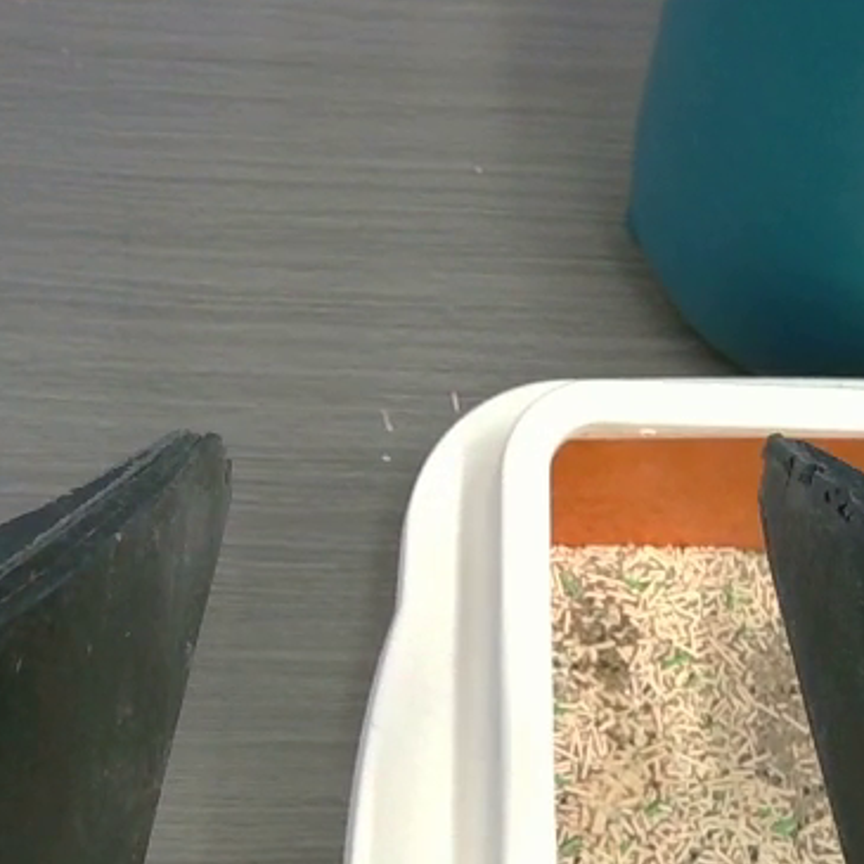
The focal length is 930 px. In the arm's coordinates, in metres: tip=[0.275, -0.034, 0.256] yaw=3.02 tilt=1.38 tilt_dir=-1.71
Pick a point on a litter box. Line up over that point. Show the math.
Litter box: pixel (429, 829)
Going straight down, the gripper lands at: (463, 614)
Offset right in the image ≈ -0.007 m
Offset up in the image ≈ -0.049 m
Image right, in the arm's axes = (cos(yaw), sin(yaw)) = (cos(3.02), sin(3.02)) = (-0.993, 0.121)
Image up, in the arm's axes = (-sin(yaw), cos(yaw)) = (-0.121, -0.993)
Move = offset right * image right + offset up * image up = -0.007 * (-0.993, 0.121) + (-0.049) * (-0.121, -0.993) = (0.013, 0.048) m
Goal = tip + move = (0.275, -0.034) + (0.013, 0.048) = (0.288, 0.014) m
Distance to move = sqrt(0.013^2 + 0.048^2) = 0.050 m
Lined up to begin with (within 0.02 m)? 0.050 >= 0.02, so no
